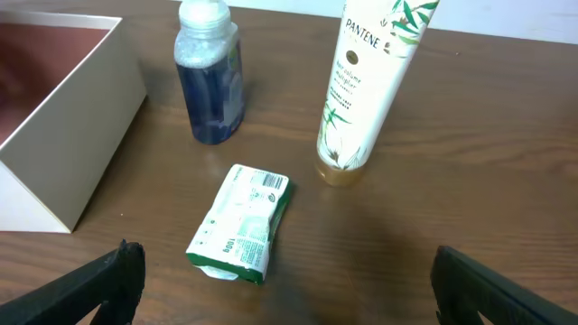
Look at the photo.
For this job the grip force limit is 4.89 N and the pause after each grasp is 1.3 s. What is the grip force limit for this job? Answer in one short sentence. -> The grip force limit is 4.89 N.
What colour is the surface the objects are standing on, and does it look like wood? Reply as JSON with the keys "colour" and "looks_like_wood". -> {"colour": "brown", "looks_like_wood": true}
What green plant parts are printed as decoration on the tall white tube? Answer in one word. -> Leaves
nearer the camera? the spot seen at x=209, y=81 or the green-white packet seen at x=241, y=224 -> Going with the green-white packet.
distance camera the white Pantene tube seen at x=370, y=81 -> Approximately 190 mm.
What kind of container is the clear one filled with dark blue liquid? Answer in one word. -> Bottle
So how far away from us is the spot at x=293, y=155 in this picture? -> 301 mm.
